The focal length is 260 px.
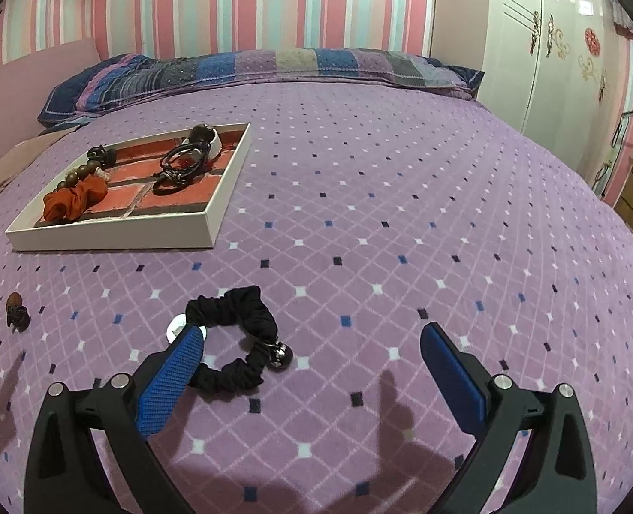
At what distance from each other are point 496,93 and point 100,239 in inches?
62.20

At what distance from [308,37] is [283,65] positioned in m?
0.681

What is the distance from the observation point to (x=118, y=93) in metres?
0.749

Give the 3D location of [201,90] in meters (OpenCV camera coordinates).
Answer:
(-0.448, -0.652, 0.819)

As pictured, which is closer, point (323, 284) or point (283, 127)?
point (323, 284)

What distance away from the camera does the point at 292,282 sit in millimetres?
182

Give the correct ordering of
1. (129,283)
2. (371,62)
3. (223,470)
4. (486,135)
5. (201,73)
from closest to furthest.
(223,470)
(129,283)
(486,135)
(201,73)
(371,62)

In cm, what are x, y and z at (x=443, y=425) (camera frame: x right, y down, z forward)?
(7.0, 9.2, 11.1)

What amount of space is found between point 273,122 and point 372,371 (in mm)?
454

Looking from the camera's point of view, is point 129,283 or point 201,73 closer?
point 129,283

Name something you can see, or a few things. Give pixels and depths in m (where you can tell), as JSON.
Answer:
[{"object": "white disc", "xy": [177, 326]}, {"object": "small dark metal charm", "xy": [282, 352], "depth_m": 0.132}]

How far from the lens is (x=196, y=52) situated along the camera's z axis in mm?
1154

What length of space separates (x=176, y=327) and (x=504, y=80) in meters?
1.594

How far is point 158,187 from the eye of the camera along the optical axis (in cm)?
27.2

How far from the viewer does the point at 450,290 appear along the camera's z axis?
18.3 centimetres

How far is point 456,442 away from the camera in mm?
103

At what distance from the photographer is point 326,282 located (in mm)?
184

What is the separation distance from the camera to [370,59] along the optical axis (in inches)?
34.64
